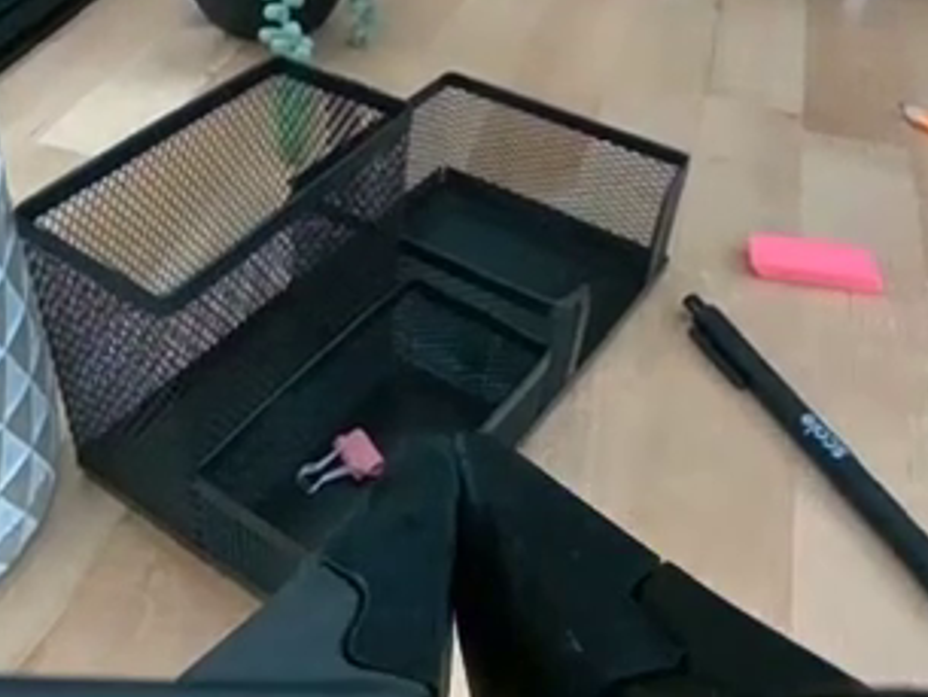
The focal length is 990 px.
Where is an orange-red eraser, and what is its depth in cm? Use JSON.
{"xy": [804, 263], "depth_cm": 37.5}
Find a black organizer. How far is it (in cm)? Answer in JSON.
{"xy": [339, 257], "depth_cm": 32.1}
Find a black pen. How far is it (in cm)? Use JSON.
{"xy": [725, 345], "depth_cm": 33.9}
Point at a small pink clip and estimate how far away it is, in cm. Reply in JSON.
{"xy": [354, 461], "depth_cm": 29.7}
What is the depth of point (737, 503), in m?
0.296
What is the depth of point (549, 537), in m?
0.077
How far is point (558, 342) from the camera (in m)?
0.293
